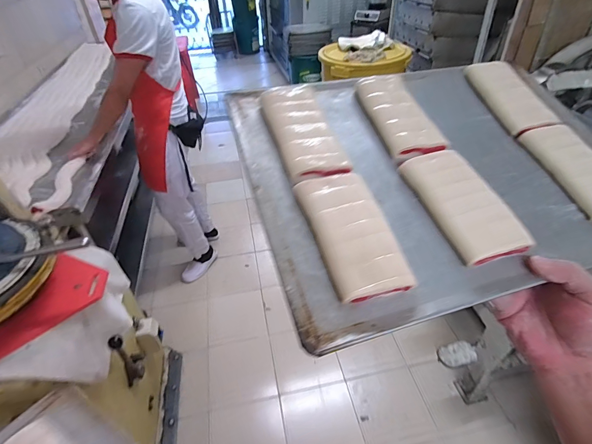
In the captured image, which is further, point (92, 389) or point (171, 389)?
point (171, 389)

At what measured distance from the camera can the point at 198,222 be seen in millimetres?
1941

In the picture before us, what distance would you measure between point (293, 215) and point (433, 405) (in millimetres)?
1457

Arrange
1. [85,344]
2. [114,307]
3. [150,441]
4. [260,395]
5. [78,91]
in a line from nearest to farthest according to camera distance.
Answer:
[85,344]
[114,307]
[150,441]
[260,395]
[78,91]

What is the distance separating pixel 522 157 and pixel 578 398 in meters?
0.265

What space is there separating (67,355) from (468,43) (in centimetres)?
189.5

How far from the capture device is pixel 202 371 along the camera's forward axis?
5.092 ft

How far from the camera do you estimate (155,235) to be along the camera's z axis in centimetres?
224.8

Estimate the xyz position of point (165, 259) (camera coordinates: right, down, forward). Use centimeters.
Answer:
(-87.0, 24.8, 223.1)

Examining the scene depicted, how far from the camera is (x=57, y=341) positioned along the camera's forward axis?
83.2 cm

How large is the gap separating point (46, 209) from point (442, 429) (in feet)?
5.543

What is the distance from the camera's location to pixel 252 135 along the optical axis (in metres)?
0.396

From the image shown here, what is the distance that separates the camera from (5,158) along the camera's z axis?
1.413 m

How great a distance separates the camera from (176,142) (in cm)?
153.0

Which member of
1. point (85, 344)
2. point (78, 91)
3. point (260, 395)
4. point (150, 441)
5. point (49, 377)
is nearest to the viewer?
point (49, 377)

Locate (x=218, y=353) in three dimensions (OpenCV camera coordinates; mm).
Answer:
(-372, 628, 1612)

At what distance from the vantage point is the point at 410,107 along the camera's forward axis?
421 mm

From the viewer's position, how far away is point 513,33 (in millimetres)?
1498

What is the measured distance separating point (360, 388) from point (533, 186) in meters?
1.322

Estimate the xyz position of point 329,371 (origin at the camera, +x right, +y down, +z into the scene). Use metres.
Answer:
(0.151, 0.677, 1.520)

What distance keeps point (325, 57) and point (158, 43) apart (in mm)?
788

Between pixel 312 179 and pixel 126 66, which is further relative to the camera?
pixel 126 66

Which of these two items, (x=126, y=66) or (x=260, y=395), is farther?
(x=260, y=395)
